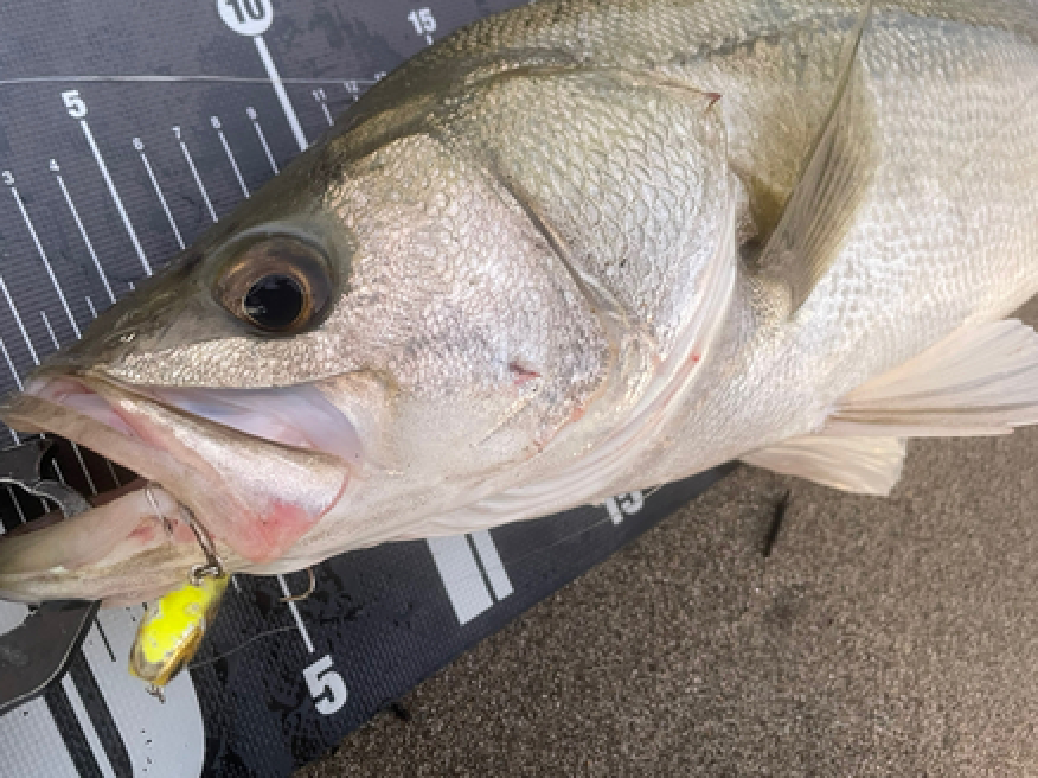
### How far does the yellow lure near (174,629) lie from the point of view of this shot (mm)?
236

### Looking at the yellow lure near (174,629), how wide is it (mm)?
14

